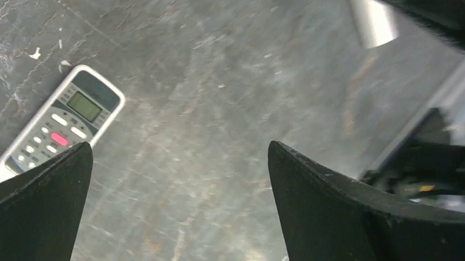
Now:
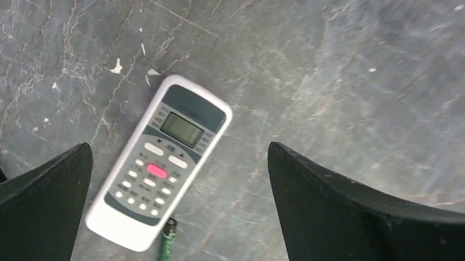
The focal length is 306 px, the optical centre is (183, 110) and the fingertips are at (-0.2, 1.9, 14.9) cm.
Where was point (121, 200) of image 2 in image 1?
[22, 165]
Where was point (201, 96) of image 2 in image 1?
[103, 83]
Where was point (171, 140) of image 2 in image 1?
[75, 114]
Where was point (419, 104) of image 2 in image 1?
[250, 114]
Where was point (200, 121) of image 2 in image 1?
[100, 101]
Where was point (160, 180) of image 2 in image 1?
[61, 147]
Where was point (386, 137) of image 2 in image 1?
[231, 135]
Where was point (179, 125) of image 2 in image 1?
[82, 103]
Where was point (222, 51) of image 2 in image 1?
[121, 56]
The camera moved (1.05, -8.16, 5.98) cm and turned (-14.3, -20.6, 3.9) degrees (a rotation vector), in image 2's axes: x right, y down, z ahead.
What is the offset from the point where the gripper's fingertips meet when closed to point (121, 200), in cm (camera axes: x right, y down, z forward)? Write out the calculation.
In image 1: (22, 165)
Lens distortion: small
Corrected for the turn = (22, 165) rotated by (14.3, 20.6, -3.9) degrees = (147, 92)
Disparity in y = 92 - 200 = -108 px
Pixels from centre = 92 - 110 = -18 px
Depth = (focal length * move down - pixels from centre * move ahead) / disparity = (306 * (-8.16) - (-18) * 5.98) / (-108) = (-2496.96 - (-107.64)) / (-108) = -2389.32 / (-108) = 22.1 cm
Right of the camera = (x - centre x) * depth / focal length = (121 - 183) * 22.1 / 306 = -4.5 cm
Down from the camera = (y - centre y) * depth / focal length = (200 - 110) * 22.1 / 306 = 6.5 cm
Offset = (right, down, depth) - fingertips = (-4.5, 6.5, 22.1) - (-0.2, 1.9, 14.9) = (-4.3, 4.6, 7.2) cm
Is that point where the fingertips would close? no
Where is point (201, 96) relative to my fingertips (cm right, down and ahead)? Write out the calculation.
In image 1: (103, 83)
Lens distortion: small
Corrected for the turn = (103, 83) rotated by (14.3, 20.6, -3.9) degrees = (210, 6)
Disparity in y = 6 - 96 = -90 px
Pixels from centre = 6 - 110 = -104 px
Depth = (focal length * move down - pixels from centre * move ahead) / disparity = (306 * (-8.16) - (-104) * 5.98) / (-90) = (-2496.96 - (-621.92)) / (-90) = -1875.04 / (-90) = 20.8 cm
Right of the camera = (x - centre x) * depth / focal length = (201 - 183) * 20.8 / 306 = 1.2 cm
Down from the camera = (y - centre y) * depth / focal length = (96 - 110) * 20.8 / 306 = -1.0 cm
Offset = (right, down, depth) - fingertips = (1.2, -1.0, 20.8) - (-0.2, 1.9, 14.9) = (1.4, -2.9, 5.9) cm
Is that point where the fingertips would close? no
